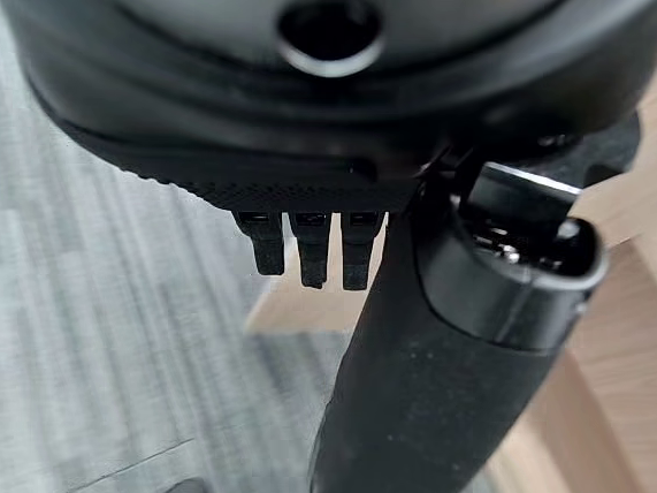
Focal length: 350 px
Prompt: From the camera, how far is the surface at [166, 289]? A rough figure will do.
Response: 610 mm

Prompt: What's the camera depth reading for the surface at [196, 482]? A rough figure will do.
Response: 503 mm

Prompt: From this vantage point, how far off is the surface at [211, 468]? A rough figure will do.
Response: 516 mm

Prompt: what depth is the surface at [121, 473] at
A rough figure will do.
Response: 481 mm

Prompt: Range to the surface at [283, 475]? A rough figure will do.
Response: 543 mm

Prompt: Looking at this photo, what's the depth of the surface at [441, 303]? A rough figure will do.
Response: 60 mm

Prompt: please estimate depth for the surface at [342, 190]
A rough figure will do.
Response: 72 mm

